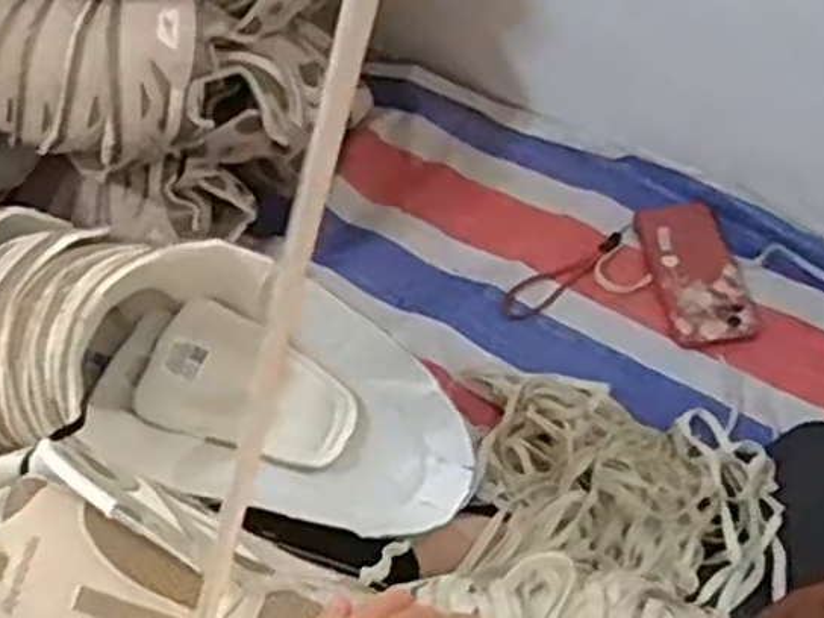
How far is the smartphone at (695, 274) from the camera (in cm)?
96.4
